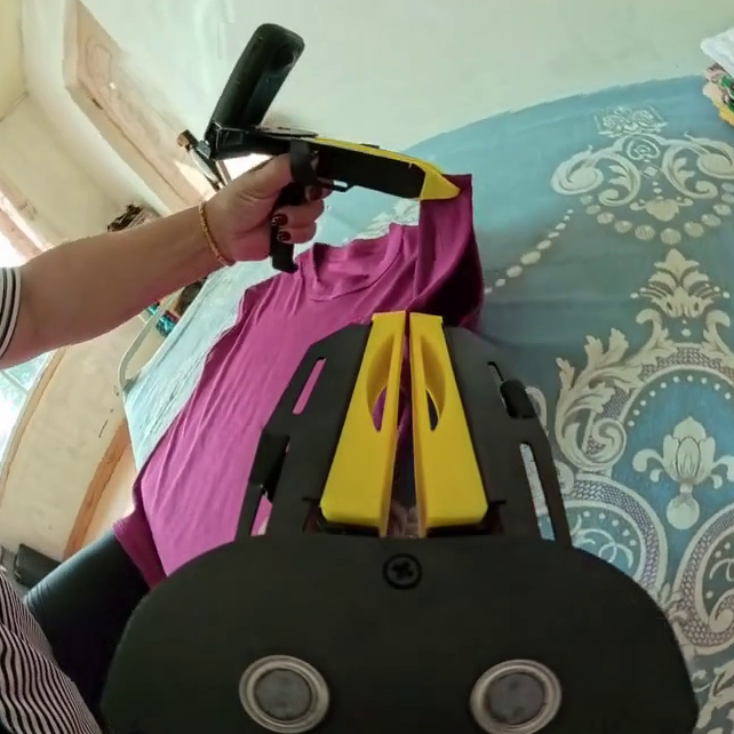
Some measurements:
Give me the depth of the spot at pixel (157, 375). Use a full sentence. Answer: The distance from the camera to the spot at pixel (157, 375) is 40.6in.
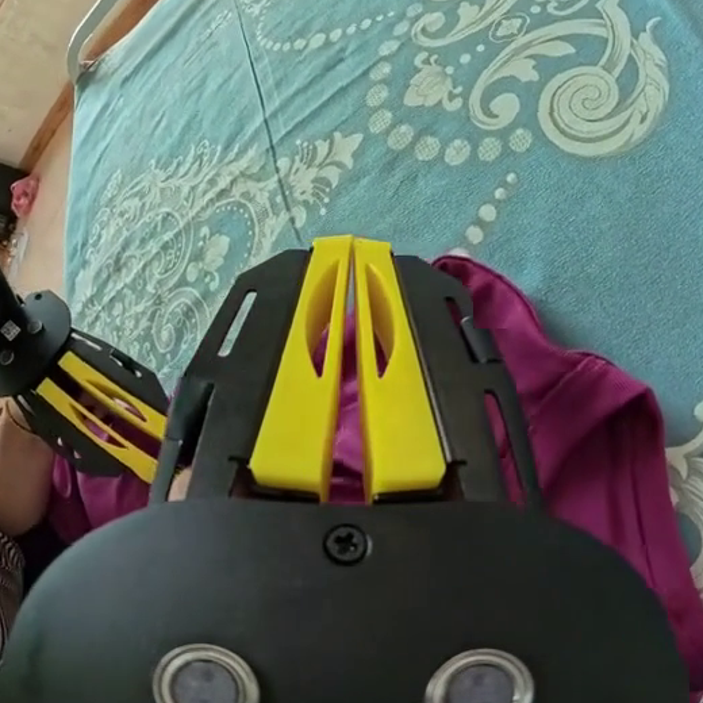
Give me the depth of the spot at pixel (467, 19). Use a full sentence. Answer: The distance from the camera to the spot at pixel (467, 19) is 9.1in.
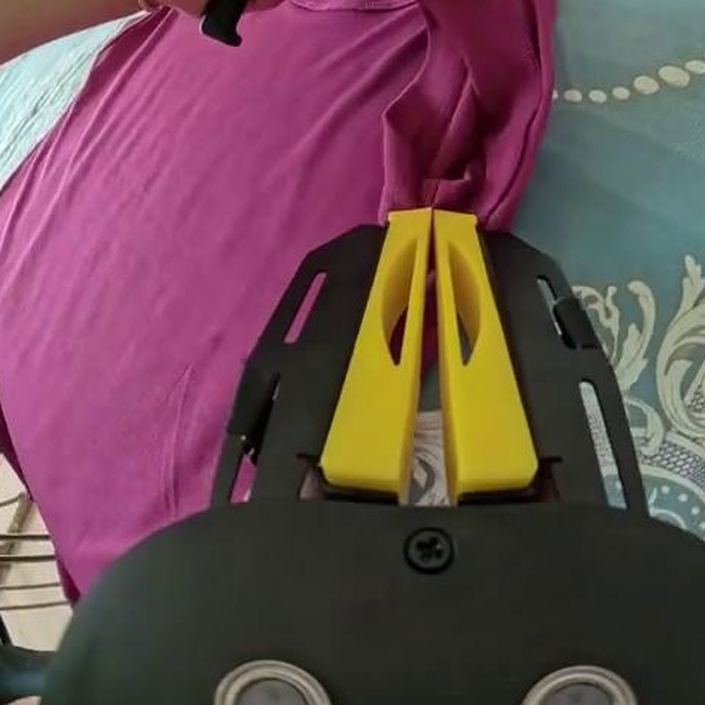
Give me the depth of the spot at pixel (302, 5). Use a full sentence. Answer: The distance from the camera to the spot at pixel (302, 5) is 12.8in.
